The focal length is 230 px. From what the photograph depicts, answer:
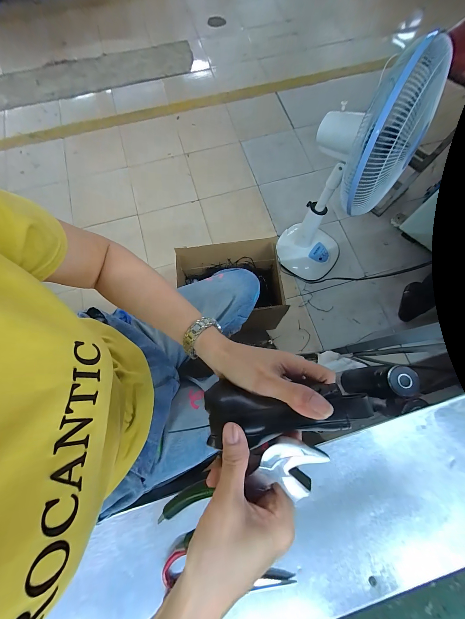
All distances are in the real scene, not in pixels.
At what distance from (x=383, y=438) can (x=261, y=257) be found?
85.2cm

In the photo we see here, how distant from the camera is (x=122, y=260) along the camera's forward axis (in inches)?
11.63

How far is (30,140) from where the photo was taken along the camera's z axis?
64.12 inches

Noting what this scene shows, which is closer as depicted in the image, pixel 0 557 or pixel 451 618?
pixel 0 557

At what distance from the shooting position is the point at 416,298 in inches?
46.75

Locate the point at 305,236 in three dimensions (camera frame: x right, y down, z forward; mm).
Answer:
(396, -396, 1268)

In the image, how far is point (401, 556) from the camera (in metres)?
0.380

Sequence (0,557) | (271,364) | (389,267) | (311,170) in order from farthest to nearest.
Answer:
(311,170)
(389,267)
(271,364)
(0,557)

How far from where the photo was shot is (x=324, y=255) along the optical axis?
129.3 centimetres

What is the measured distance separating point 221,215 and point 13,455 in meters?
1.566

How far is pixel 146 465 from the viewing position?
0.385m

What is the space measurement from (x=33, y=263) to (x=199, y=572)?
271 mm

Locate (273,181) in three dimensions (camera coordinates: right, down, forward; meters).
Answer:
(0.275, -0.850, 1.541)

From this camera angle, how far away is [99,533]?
1.284 feet

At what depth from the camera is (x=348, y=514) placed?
400mm

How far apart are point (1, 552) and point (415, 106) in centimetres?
87.9

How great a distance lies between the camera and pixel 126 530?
39.1 centimetres

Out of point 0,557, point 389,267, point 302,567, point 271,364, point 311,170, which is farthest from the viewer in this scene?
point 311,170

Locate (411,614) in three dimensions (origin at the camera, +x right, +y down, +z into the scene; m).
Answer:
(0.293, 0.500, 0.381)

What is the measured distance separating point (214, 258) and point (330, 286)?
0.680 m

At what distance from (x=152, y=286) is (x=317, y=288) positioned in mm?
1168

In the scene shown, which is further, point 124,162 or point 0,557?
point 124,162

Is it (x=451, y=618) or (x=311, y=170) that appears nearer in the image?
(x=451, y=618)
